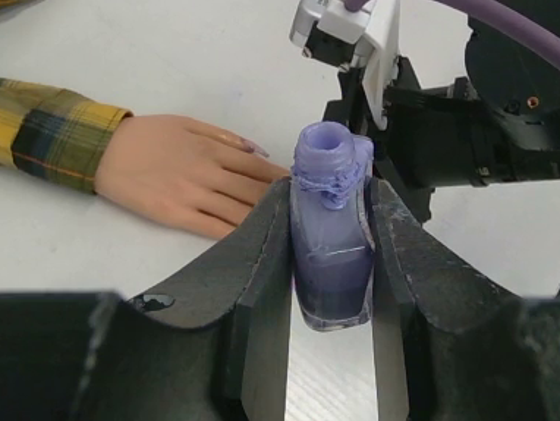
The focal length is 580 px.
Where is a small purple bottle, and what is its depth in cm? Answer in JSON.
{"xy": [330, 235], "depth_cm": 11.9}
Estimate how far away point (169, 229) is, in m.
0.415
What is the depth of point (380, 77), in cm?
28.0
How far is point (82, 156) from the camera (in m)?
0.391
